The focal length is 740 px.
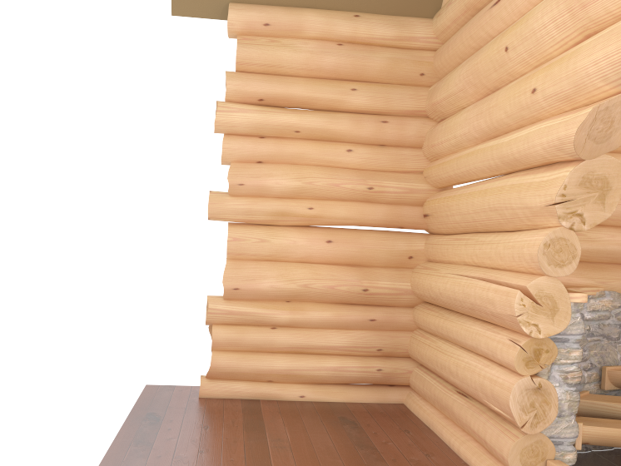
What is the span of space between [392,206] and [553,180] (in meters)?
3.38

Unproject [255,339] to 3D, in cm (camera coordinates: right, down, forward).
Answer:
(-62, 119, 822)

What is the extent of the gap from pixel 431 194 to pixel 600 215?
3.32 metres

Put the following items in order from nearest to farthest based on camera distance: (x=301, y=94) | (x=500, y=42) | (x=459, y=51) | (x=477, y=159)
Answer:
(x=500, y=42) < (x=477, y=159) < (x=459, y=51) < (x=301, y=94)

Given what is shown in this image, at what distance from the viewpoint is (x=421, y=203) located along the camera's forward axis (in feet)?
27.7

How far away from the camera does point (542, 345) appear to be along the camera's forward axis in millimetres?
5375

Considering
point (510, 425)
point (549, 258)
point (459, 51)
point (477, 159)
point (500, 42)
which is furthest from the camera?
point (459, 51)

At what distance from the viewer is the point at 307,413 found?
301 inches

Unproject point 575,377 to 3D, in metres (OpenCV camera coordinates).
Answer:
(1.98, 1.08, 5.44)

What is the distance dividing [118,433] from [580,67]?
4798 millimetres

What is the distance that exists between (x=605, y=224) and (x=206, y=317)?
13.9 feet

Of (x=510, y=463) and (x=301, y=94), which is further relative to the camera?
(x=301, y=94)

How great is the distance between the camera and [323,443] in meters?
6.53

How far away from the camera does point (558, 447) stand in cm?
545

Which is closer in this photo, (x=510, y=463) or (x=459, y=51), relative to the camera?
(x=510, y=463)

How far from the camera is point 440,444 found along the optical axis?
6658mm

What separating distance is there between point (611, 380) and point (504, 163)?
7.63 feet

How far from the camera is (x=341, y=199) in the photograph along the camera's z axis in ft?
27.5

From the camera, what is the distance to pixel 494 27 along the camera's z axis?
6547mm

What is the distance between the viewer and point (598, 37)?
448cm

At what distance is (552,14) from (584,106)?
2.51 feet

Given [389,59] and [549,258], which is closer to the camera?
[549,258]

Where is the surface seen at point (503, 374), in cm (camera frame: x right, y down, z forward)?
(148, 108, 561)
